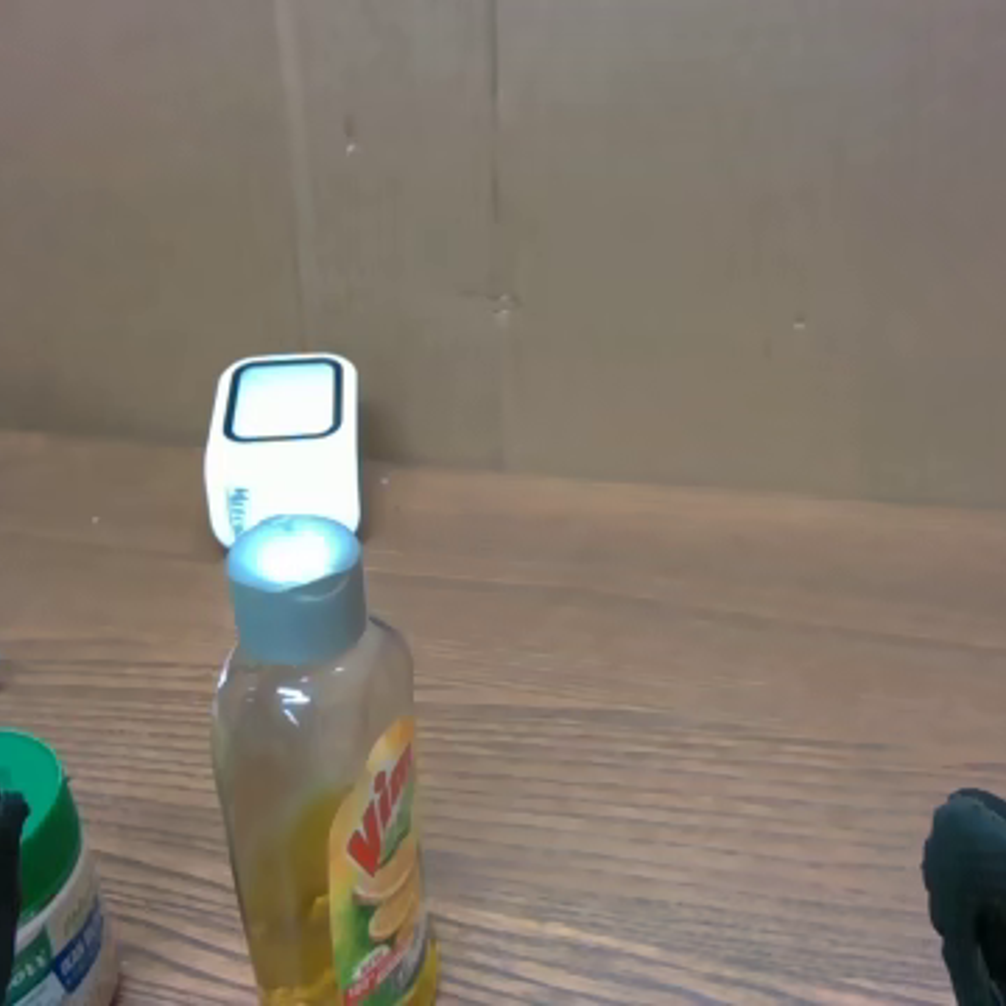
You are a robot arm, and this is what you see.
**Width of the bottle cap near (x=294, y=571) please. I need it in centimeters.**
I'd estimate 2.9 centimeters.

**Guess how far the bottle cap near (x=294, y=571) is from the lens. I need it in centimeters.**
20.3 centimeters from the camera.

